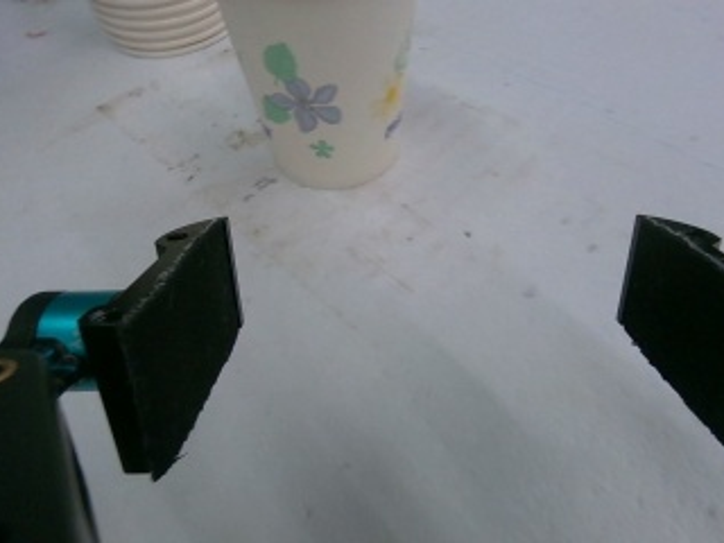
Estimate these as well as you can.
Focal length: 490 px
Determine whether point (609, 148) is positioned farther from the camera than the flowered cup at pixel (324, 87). yes
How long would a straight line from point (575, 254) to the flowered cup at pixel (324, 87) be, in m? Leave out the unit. 0.103
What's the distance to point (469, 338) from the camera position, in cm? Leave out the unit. 15.2
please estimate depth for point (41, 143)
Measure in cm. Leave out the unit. 22.0
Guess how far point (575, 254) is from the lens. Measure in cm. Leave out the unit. 17.0
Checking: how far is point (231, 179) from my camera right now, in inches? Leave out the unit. 7.9
